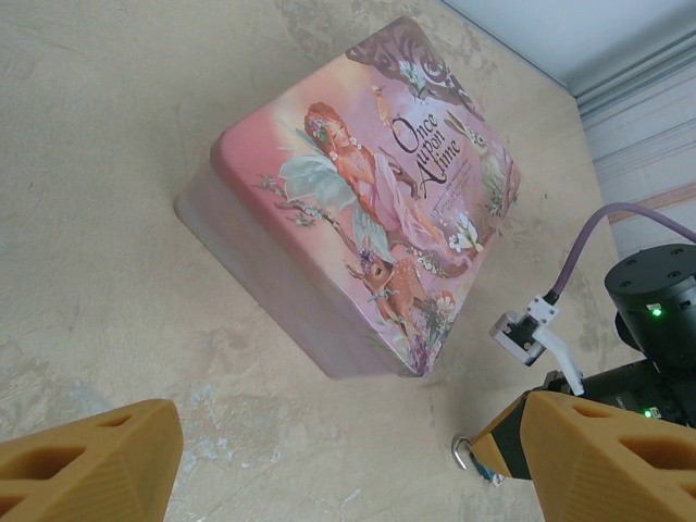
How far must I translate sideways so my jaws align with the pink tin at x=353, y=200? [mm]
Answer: The lateral move that lines the hand up with the pink tin is 4 millimeters right.
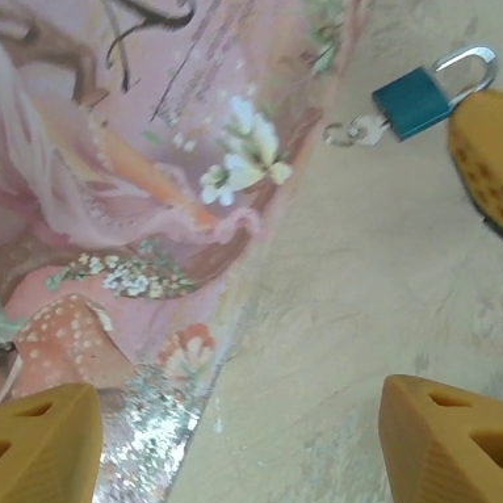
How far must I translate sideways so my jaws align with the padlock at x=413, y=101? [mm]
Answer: The lateral move that lines the hand up with the padlock at x=413, y=101 is 72 millimeters right.
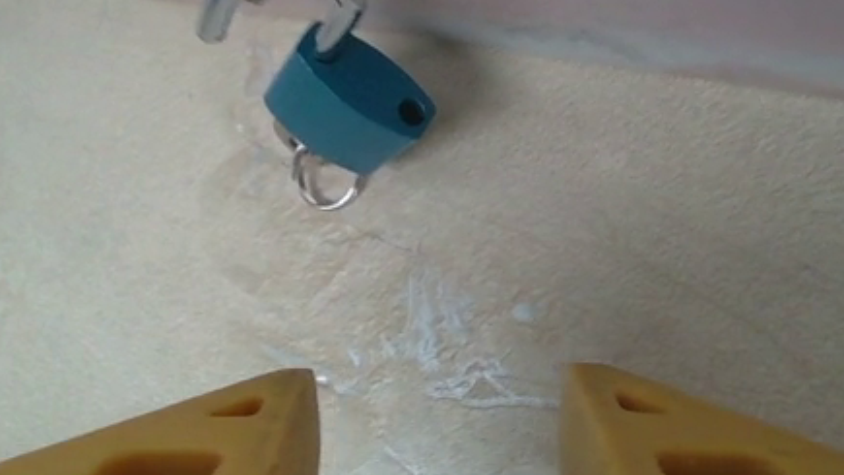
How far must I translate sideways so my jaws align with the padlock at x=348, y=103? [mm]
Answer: The lateral move that lines the hand up with the padlock at x=348, y=103 is 15 millimeters left.
